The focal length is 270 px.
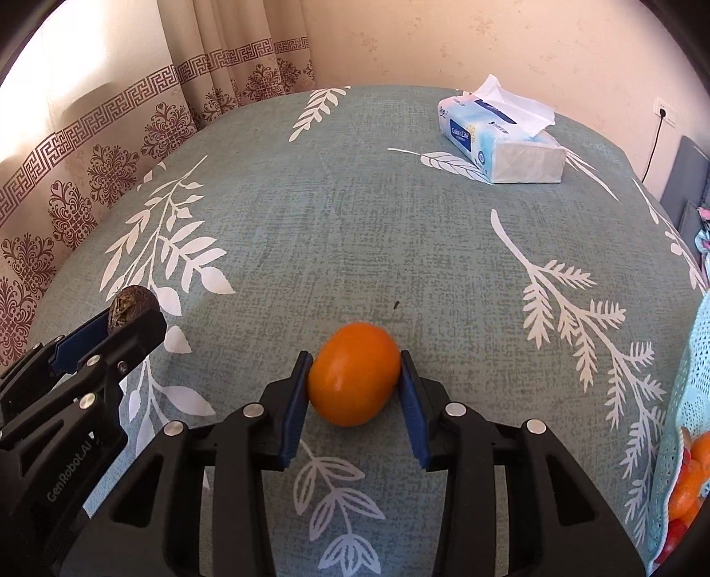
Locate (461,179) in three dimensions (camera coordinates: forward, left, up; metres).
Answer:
(0.206, -0.093, 0.095)

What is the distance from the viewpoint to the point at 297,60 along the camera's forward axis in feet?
2.288

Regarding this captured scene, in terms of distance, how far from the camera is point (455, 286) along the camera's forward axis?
149mm

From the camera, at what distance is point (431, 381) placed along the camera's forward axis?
9.4 cm

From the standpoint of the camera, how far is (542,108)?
0.154m

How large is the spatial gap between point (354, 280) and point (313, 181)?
0.118m

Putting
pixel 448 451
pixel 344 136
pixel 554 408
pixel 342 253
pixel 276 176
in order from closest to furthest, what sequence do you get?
pixel 448 451, pixel 554 408, pixel 342 253, pixel 276 176, pixel 344 136

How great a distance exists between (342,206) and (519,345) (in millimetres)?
155

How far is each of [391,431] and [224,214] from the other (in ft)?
0.706

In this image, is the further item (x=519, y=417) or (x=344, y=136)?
(x=344, y=136)

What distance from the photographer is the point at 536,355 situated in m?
0.117

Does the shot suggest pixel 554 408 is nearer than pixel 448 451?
No

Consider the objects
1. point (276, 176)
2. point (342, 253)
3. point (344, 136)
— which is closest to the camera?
point (342, 253)

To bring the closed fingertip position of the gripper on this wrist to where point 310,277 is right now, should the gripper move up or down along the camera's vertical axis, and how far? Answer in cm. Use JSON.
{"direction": "up", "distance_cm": 4.5}

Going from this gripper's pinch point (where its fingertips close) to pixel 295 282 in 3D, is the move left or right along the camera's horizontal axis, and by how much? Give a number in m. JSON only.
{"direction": "left", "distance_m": 0.036}

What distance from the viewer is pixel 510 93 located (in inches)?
7.28

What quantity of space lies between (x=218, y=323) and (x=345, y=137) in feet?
0.793

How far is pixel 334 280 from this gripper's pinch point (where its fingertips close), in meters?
0.056

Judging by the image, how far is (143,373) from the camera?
13.7 cm

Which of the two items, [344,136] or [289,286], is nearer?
[289,286]

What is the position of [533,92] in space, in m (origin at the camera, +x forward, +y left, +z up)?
(0.615, -0.652, 0.715)

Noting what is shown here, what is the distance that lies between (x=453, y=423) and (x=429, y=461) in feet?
0.044

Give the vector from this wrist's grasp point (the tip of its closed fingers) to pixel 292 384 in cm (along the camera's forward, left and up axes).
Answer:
(-3.6, 2.2, 0.3)

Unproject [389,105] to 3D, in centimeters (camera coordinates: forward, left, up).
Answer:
(30.4, -5.1, 25.0)

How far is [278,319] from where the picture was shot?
0.498ft

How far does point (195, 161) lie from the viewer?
1.021 feet

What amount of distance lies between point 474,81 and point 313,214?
37.33 inches
